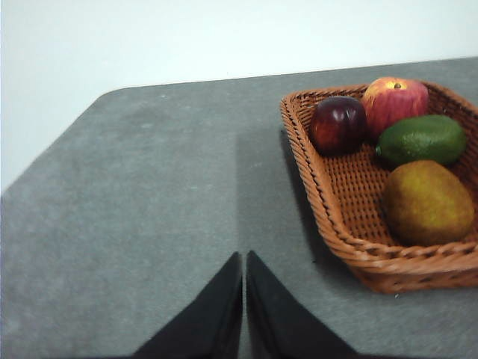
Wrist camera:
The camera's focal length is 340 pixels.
Suppose the yellow-brown fruit is pushed on its left side, camera view. Does it slide toward the dark purple fruit at (x=338, y=123)?
(A) no
(B) yes
Answer: A
Which direction, right or left as seen by the camera, moves the yellow-brown fruit horizontally farther from the dark purple fruit at (x=338, y=123)?
(A) right
(B) left
Answer: A
Gripper yanks the red apple sideways, camera view: which way does it go, right or left?
(A) left
(B) right
Answer: A
If you covered the half of the photo that does show the green fruit at (x=422, y=140), which half would stay visible, right or left?
(A) right
(B) left
Answer: B
